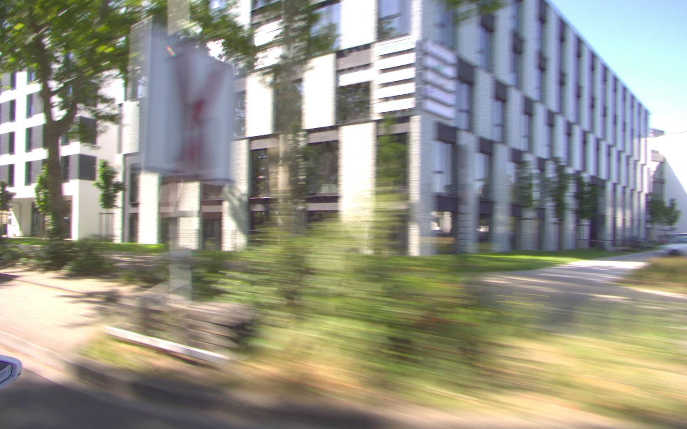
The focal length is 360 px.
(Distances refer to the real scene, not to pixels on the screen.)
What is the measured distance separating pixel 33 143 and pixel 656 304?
4554cm

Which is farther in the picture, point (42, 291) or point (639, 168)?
point (639, 168)

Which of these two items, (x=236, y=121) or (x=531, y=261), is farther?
(x=531, y=261)

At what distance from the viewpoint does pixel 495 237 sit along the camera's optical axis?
71.5 feet

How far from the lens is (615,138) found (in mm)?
40919

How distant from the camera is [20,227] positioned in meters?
40.5

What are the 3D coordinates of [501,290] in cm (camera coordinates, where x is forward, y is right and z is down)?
(766, 336, 156)

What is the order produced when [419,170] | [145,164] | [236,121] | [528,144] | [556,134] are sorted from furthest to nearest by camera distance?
[556,134] → [528,144] → [419,170] → [236,121] → [145,164]

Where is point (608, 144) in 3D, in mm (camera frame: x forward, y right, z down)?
(38199, 27756, -7024)

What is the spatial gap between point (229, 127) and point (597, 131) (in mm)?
41030

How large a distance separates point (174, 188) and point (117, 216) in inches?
1096

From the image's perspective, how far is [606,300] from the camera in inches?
272

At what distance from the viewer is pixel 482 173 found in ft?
70.5

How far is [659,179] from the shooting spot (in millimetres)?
64755

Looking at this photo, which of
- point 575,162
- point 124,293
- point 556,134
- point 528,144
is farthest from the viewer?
point 575,162

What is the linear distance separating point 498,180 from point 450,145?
4565 mm

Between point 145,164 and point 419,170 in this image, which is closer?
point 145,164

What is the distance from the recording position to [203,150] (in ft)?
14.4

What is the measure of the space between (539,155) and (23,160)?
4554 centimetres

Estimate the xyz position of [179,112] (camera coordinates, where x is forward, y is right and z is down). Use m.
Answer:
(4.19, -1.90, -1.13)

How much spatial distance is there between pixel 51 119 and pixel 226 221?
458 inches

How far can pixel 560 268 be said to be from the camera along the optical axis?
12233 mm

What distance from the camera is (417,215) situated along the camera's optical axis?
16782 mm
